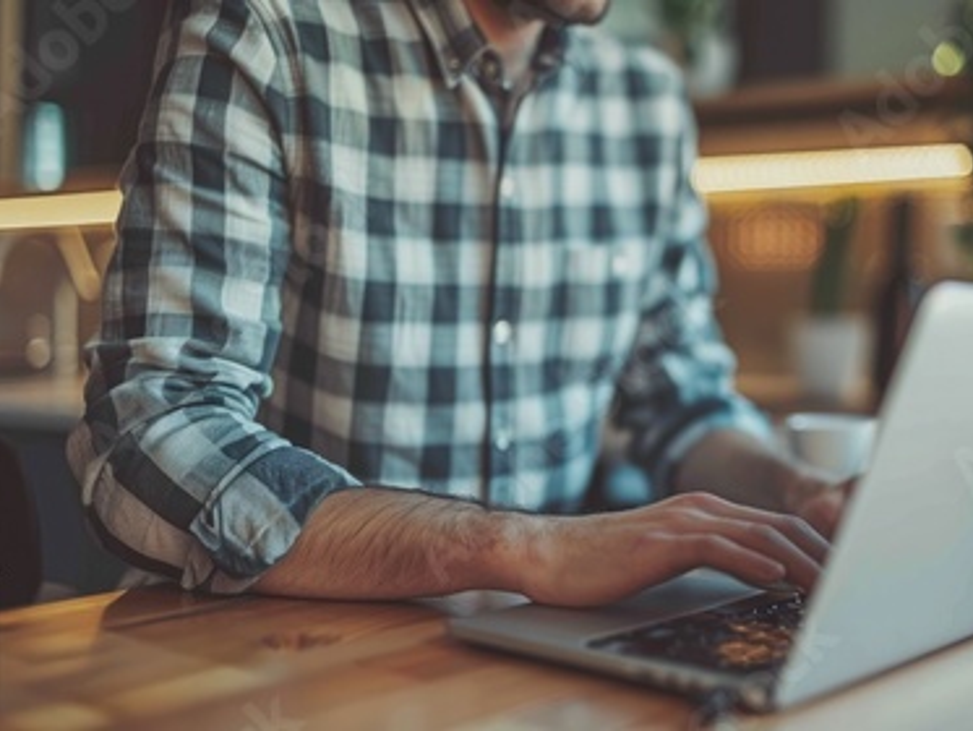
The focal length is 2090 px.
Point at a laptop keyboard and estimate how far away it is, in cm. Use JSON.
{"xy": [718, 635], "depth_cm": 117.7}
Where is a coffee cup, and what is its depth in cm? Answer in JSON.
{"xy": [830, 442], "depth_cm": 188.2}
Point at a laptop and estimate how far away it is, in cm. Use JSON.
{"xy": [909, 518], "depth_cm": 108.0}
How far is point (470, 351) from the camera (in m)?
1.77
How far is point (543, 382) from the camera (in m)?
1.84
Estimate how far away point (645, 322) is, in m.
2.00
